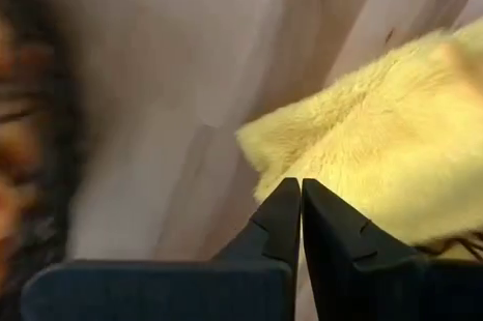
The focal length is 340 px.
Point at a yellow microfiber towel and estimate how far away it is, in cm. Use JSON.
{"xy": [450, 136], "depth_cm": 12.8}
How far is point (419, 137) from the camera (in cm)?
13.4
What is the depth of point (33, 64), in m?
0.16
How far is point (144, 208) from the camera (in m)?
0.23
